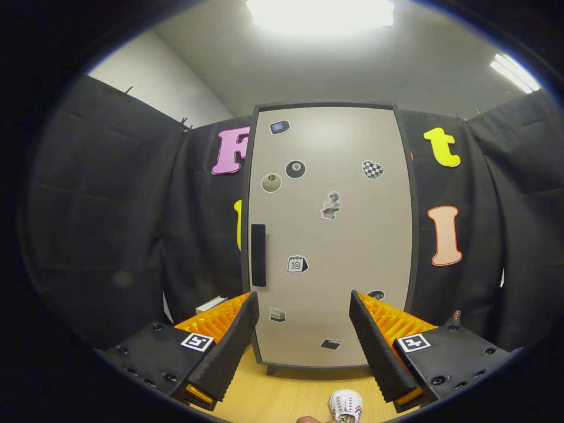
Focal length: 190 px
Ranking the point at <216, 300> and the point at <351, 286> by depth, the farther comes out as the point at <216, 300>.
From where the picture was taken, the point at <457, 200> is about 62.6 cm away.
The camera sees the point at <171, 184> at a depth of 101.8 cm.
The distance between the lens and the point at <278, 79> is 170.1 cm.
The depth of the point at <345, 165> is 38.7 cm.
